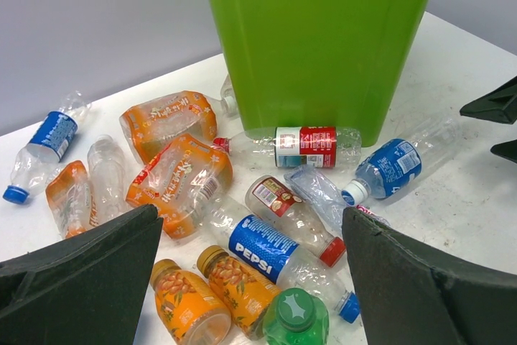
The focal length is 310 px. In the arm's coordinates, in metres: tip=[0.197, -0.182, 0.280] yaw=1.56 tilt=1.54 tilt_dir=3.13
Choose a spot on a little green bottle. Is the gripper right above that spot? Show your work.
Little green bottle: at (294, 316)
Where the gripper would land: (270, 303)
Gap right in the image: about 0.020 m
Gap up in the image: about -0.021 m
Image right, in the arm's axes = (cos(yaw), sin(yaw)) = (cos(1.56), sin(1.56)) = (0.011, 1.000)
Image up, in the arm's axes = (-sin(yaw), cos(yaw)) = (-1.000, 0.011)
Move = gap right * image right + gap up * image up = 0.020 * (0.011, 1.000) + (-0.021) * (-1.000, 0.011) = (0.021, 0.020) m
New position = tip + move = (0.197, -0.182) + (0.021, 0.020) = (0.218, -0.162) m
Length of the move = sqrt(0.021^2 + 0.020^2) = 0.029 m
Lined up (within 0.02 m)? 0.029 >= 0.02, so no
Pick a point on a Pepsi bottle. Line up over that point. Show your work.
Pepsi bottle: at (266, 248)
Where the gripper would land: (270, 303)
Gap right in the image: about -0.009 m
Gap up in the image: about 0.080 m
Image right, in the arm's axes = (cos(yaw), sin(yaw)) = (cos(1.56), sin(1.56)) = (0.011, 1.000)
Image up, in the arm's axes = (-sin(yaw), cos(yaw)) = (-1.000, 0.011)
Move = gap right * image right + gap up * image up = -0.009 * (0.011, 1.000) + 0.080 * (-1.000, 0.011) = (-0.080, -0.008) m
New position = tip + move = (0.197, -0.182) + (-0.080, -0.008) = (0.117, -0.190) m
Length of the move = sqrt((-0.080)^2 + (-0.008)^2) = 0.080 m
Already lined up (within 0.02 m)? 0.080 >= 0.02, so no
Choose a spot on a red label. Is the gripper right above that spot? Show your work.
Red label: at (305, 146)
Where the gripper would land: (270, 303)
Gap right in the image: about 0.049 m
Gap up in the image: about 0.238 m
Image right, in the arm's axes = (cos(yaw), sin(yaw)) = (cos(1.56), sin(1.56)) = (0.011, 1.000)
Image up, in the arm's axes = (-sin(yaw), cos(yaw)) = (-1.000, 0.011)
Move = gap right * image right + gap up * image up = 0.049 * (0.011, 1.000) + 0.238 * (-1.000, 0.011) = (-0.237, 0.052) m
New position = tip + move = (0.197, -0.182) + (-0.237, 0.052) = (-0.040, -0.130) m
Length of the move = sqrt((-0.237)^2 + 0.052^2) = 0.243 m
Lined up (within 0.02 m)? 0.243 >= 0.02, so no
